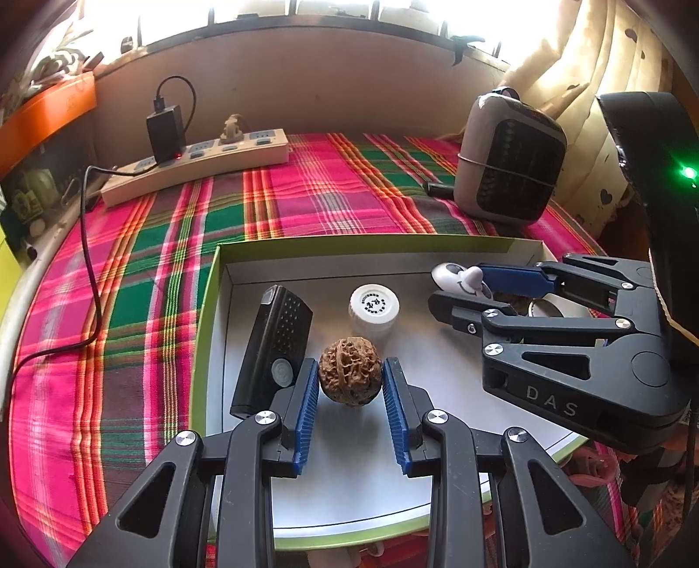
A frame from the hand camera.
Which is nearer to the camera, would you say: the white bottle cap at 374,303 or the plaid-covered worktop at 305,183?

That's the white bottle cap.

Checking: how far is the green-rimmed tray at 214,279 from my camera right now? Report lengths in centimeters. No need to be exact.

About 13 centimeters from the camera.

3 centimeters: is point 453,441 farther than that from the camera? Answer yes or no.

Yes.

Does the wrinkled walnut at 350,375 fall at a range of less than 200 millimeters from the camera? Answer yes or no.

Yes.

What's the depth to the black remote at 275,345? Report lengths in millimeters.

Maybe 114 millimeters.

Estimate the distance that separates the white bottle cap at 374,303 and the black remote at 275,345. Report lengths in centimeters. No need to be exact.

About 6 centimeters apart.

